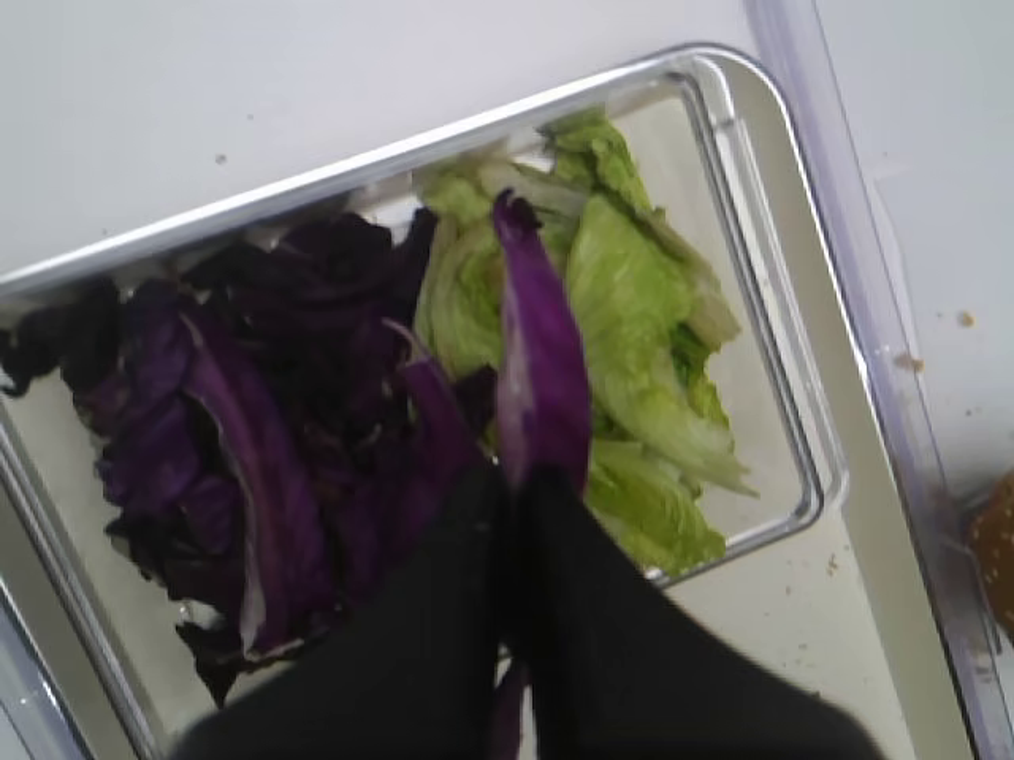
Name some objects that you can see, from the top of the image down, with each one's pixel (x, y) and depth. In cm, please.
clear plastic tray: [677, 114], 24.8 cm
green lettuce leaf: [453, 192], 22.8 cm
green lettuce leaf: [626, 296], 21.2 cm
green lettuce leaf: [461, 320], 22.3 cm
green lettuce leaf: [689, 355], 22.9 cm
green lettuce leaf: [639, 497], 21.6 cm

